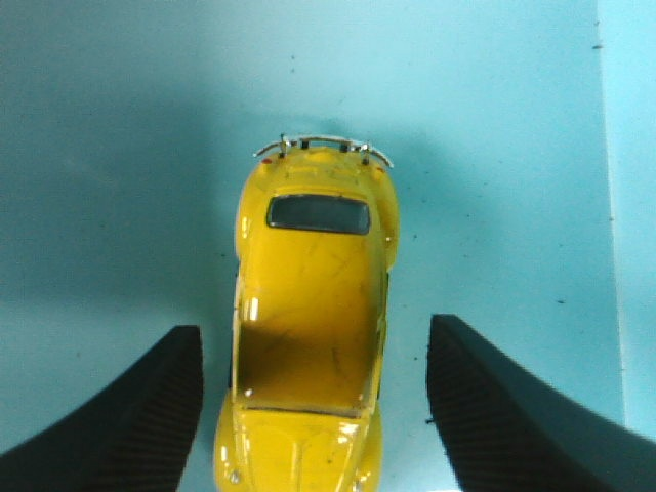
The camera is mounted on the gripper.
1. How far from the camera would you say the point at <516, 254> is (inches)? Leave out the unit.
6.1
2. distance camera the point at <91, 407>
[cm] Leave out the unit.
7.7
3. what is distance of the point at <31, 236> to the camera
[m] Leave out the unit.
0.153
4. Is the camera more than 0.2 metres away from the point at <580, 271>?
no
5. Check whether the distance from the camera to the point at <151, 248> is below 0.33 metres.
yes
